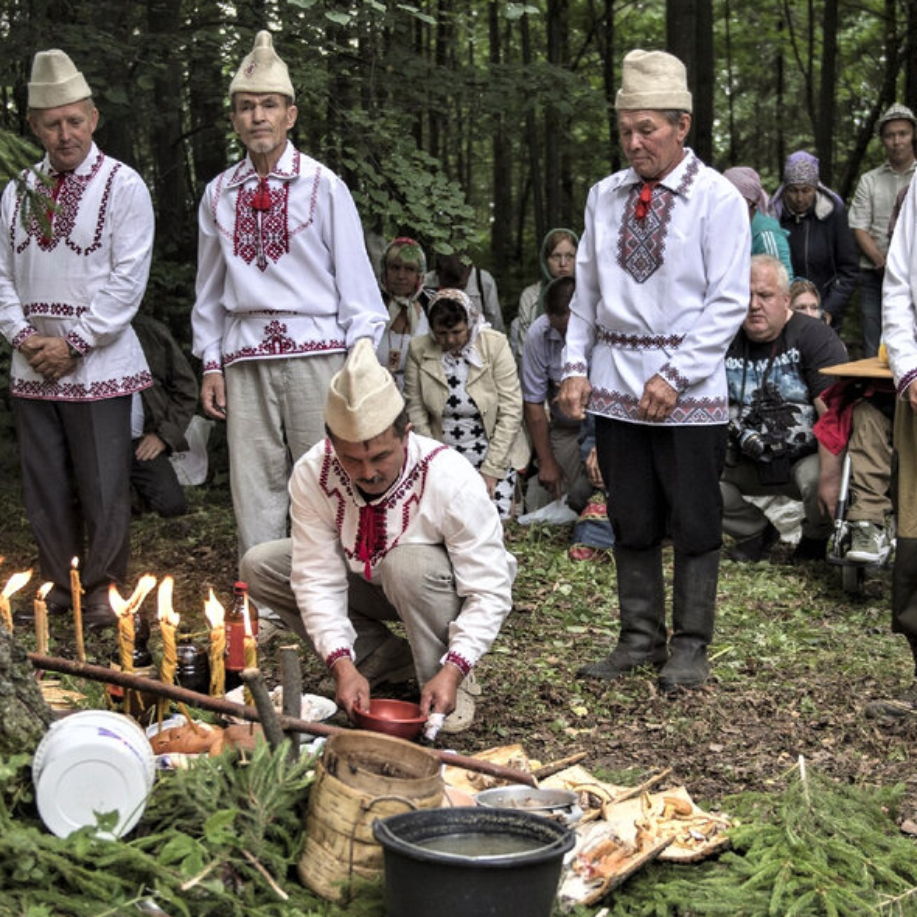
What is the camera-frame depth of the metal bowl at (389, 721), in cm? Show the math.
Edges: (353, 714), (422, 730)
Actual size across the view: about 19.6 cm
Size in the image = sqrt((422 - 353)^2 + (730 - 714)^2) = 71 px
Focal length: about 1560 px
Distance = focal length * actual size / size in the image = 1560 * 19.6 / 71 = 430.6 cm
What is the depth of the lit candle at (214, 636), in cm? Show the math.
Edges: (213, 590), (218, 697)
Actual size across the view: about 30.5 cm
Size in the image = sqrt((218 - 213)^2 + (697 - 590)^2) = 107 px
Distance = focal length * actual size / size in the image = 1560 * 30.5 / 107 = 444.7 cm
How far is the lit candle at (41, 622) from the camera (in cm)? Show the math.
Edges: (44, 581), (40, 653)
Actual size across the view: about 20.9 cm
Size in the image = sqrt((44 - 40)^2 + (653 - 581)^2) = 72 px
Distance = focal length * actual size / size in the image = 1560 * 20.9 / 72 = 452.8 cm
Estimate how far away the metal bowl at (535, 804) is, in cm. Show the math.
Edges: (477, 792), (582, 817)
Actual size across the view: about 27.2 cm
Size in the image = sqrt((582 - 477)^2 + (817 - 792)^2) = 108 px
Distance = focal length * actual size / size in the image = 1560 * 27.2 / 108 = 392.9 cm
